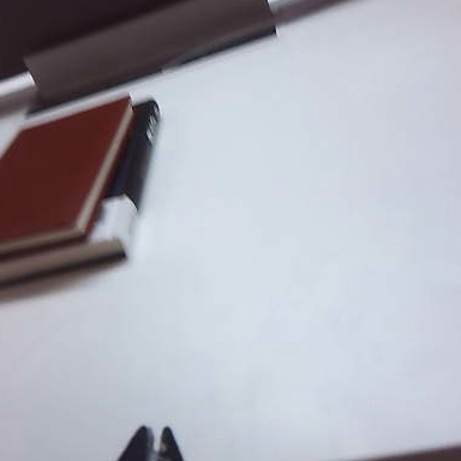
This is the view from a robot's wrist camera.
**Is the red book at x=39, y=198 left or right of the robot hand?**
left

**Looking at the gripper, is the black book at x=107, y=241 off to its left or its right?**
left

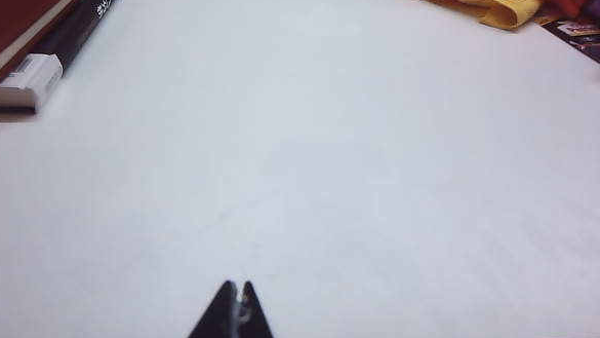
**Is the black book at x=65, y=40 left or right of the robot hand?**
left

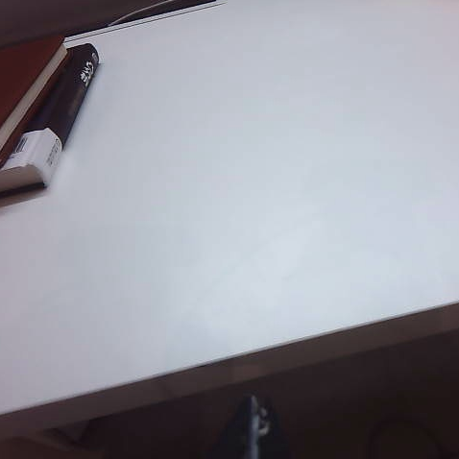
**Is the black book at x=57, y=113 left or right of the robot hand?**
left

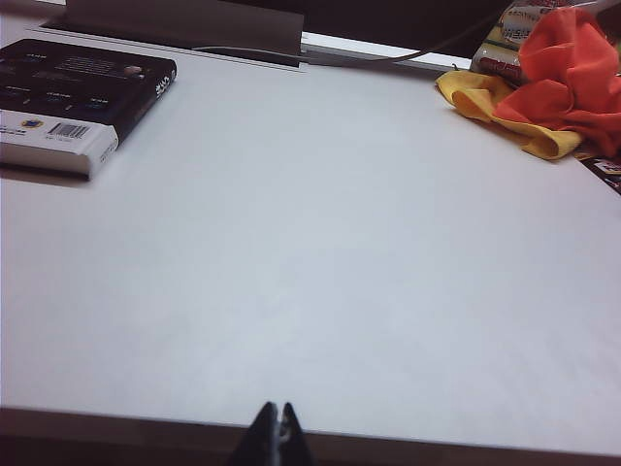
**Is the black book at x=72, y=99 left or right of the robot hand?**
left

